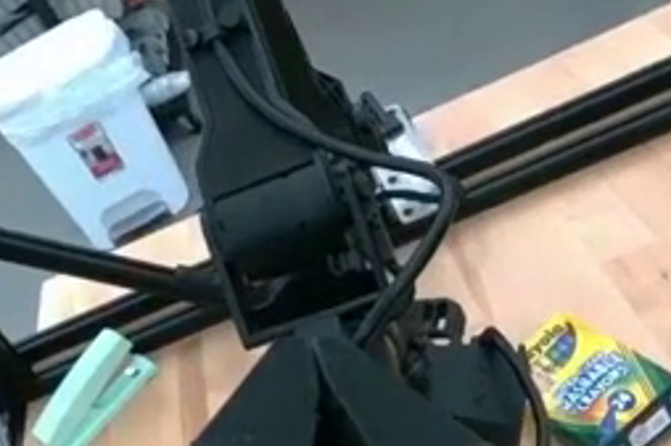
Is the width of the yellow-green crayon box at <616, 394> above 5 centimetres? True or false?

true

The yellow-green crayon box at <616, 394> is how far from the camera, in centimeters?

52.2

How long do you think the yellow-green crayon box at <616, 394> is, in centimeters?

10.2

